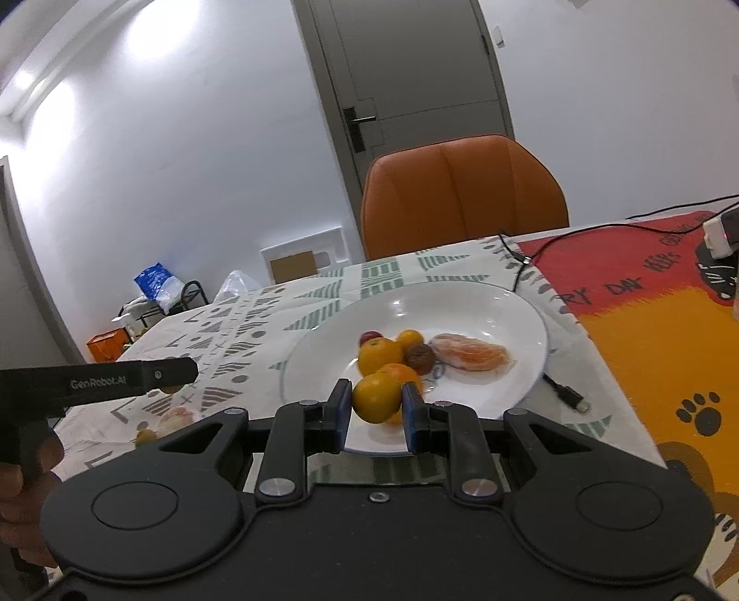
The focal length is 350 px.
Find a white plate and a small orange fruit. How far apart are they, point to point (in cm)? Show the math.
White plate: pixel (491, 314), depth ≈ 28.8 cm
Small orange fruit: pixel (378, 351), depth ≈ 26.6 cm
Difference in the image plane ≈ 10.1 cm
Depth difference = 28.8 - 26.6 = 2.2 cm
Total distance = √(difference in the image plane² + depth difference²) = √(10.1² + 2.2²) = 10.3 cm
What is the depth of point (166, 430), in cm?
27.0
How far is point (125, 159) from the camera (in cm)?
150.8
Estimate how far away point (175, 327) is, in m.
0.539
